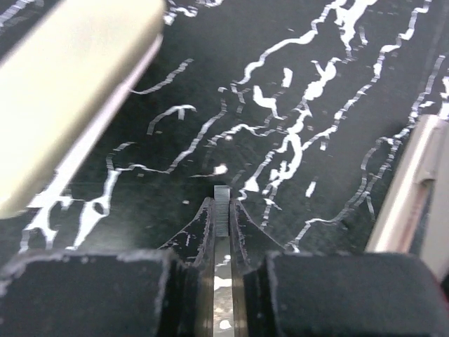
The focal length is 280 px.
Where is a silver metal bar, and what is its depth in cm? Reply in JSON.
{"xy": [414, 189], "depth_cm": 18.1}
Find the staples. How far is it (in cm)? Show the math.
Location: (222, 194)
Edge pixels: (222, 185), (222, 236)
Size in pixels = 236 - 185 = 51 px
Actual size ≈ 2.9 cm
Distance from the camera = focal length × actual size / size in pixels = 280 × 2.9 / 51 = 15.9 cm
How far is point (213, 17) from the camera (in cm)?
15.0
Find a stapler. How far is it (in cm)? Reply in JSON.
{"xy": [66, 90], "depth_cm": 8.9}
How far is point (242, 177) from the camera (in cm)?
15.9
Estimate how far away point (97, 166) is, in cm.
13.7
